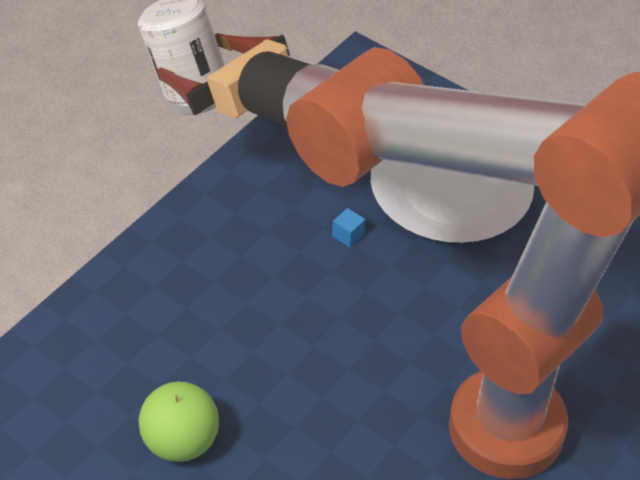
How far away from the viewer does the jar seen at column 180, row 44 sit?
~140 centimeters
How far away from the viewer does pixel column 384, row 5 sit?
~317 centimeters
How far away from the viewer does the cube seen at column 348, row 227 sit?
~155 centimeters
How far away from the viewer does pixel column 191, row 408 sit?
~133 centimeters
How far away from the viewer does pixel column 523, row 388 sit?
~124 centimeters
